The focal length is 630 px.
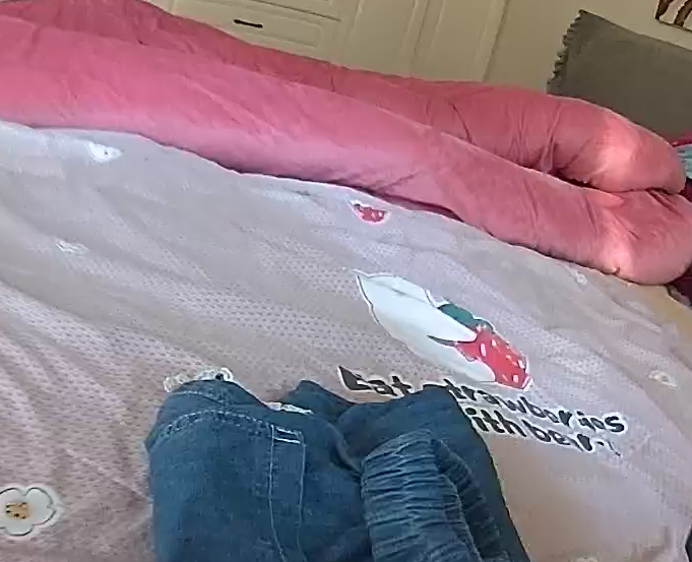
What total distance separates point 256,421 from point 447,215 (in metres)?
0.60

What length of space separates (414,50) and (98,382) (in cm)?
281.5

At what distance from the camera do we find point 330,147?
743 millimetres

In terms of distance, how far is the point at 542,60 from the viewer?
263.1 centimetres

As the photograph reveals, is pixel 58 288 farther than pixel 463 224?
No

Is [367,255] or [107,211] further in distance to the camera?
[367,255]

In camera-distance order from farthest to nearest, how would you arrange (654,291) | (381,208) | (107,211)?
(654,291), (381,208), (107,211)

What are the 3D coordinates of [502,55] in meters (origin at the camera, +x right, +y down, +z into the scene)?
(0.810, -1.131, 2.919)

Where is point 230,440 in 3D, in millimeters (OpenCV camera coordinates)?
(-45, 63, 238)

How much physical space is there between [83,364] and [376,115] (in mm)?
567

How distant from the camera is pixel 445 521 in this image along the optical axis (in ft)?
0.73

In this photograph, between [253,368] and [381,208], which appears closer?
[253,368]

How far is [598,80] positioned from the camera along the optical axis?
200.2cm

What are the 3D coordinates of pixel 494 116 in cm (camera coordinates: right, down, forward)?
(29.5, -32.4, 117.1)

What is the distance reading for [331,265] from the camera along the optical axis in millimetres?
541

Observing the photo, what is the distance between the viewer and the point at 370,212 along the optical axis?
2.245 feet

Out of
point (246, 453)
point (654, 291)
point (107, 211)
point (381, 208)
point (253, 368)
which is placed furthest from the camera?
point (654, 291)

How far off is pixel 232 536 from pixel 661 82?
2.05 meters

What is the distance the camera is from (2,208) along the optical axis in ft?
1.49

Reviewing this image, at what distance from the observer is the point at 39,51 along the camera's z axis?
68.9cm

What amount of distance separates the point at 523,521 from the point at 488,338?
0.696 feet

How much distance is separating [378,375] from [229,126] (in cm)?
40.6

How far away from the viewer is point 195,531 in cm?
19.7
